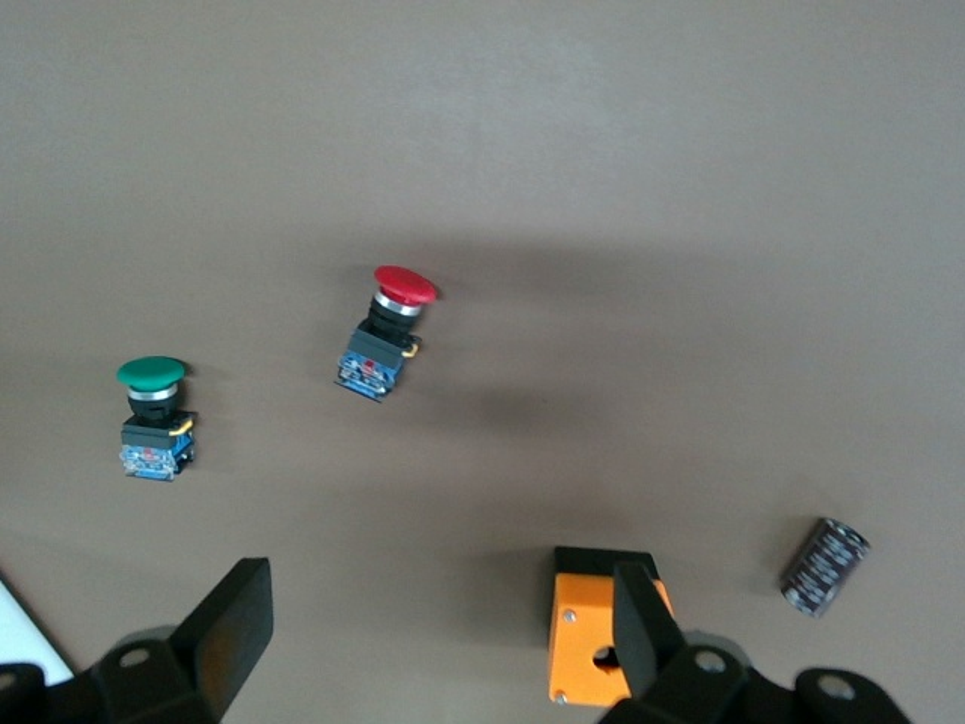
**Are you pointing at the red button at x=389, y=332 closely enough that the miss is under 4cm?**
No.

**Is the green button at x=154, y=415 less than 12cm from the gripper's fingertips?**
No.

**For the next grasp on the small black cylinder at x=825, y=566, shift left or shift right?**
Right, no doubt.

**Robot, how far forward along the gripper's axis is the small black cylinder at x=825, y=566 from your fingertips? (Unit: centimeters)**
Still 21.0cm.

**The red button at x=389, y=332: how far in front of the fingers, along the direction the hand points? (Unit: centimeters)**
About 19.9cm.

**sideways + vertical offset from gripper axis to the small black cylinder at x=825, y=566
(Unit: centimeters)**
It's 23.9cm to the right and 10.0cm down.

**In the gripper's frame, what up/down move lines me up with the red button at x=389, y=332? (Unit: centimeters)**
It's 5.6cm up in the gripper's frame.

